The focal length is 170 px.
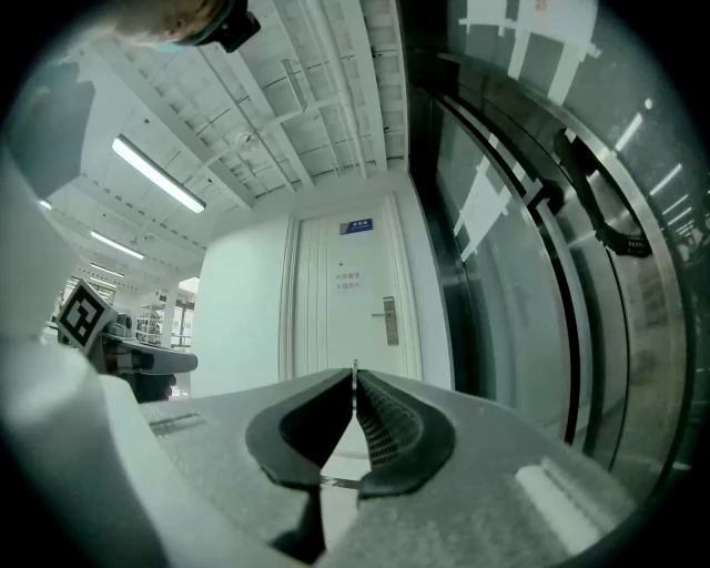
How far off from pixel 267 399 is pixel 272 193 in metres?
2.41

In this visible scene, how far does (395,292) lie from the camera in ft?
3.75

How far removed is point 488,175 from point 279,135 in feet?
5.41

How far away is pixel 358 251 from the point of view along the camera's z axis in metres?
1.34

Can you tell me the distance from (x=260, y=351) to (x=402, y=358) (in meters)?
1.14

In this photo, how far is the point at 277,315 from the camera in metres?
1.30

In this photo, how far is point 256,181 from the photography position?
5.666 ft

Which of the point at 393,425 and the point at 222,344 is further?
the point at 222,344

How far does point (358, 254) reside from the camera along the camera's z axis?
1329 mm

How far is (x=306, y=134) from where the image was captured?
1.26 metres

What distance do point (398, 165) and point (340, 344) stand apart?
1800mm

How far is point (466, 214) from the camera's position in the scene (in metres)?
0.77

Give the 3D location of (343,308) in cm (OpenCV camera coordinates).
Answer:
(-9.5, 19.3, 123.1)

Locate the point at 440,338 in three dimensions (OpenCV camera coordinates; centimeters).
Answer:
(54.1, 35.7, 97.1)

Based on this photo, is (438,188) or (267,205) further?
(267,205)

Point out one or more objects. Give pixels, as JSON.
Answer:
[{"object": "key", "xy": [355, 372]}]

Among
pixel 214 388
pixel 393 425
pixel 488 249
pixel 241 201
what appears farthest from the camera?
pixel 241 201

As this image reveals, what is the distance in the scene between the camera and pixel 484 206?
591mm
